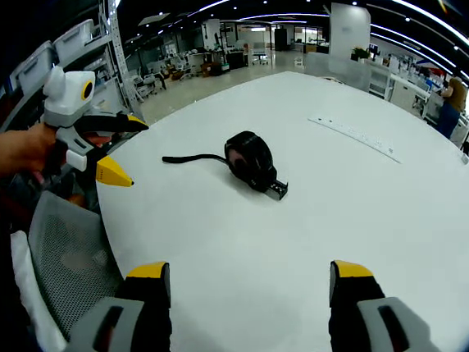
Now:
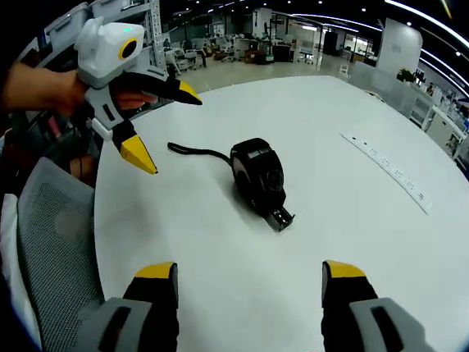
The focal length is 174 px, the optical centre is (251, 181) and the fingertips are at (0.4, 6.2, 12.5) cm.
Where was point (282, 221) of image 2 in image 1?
[280, 191]
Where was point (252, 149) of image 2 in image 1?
[244, 139]
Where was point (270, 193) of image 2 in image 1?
[265, 170]
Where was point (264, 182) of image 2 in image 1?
[259, 161]
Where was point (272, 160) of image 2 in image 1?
[260, 144]
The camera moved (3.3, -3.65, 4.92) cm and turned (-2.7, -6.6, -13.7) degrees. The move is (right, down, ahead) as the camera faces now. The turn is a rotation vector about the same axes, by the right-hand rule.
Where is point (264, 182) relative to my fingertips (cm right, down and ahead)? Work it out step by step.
Match in image 1: (259, 161)
Lens distortion: small
Without the rotation = (259, 161) rotated by (2.7, 6.6, 13.7) degrees = (285, 157)
Disparity in y = 157 - 182 = -25 px
Pixels from centre = 157 - 181 = -24 px
Depth = (focal length * move down - pixels from centre * move ahead) / disparity = (174 * (-3.65) - (-24) * 4.92) / (-25) = (-635.1 - (-118.08)) / (-25) = -517.02 / (-25) = 20.7 cm
Right of the camera = (x - centre x) * depth / focal length = (264 - 251) * 20.7 / 174 = 1.5 cm
Down from the camera = (y - centre y) * depth / focal length = (182 - 181) * 20.7 / 174 = 0.1 cm
From the fingertips = (right, down, depth) - fingertips = (1.5, 0.1, 20.7) - (0.4, 6.2, 12.5) = (1.1, -6.1, 8.2) cm
Would the fingertips close on that exact spot? no
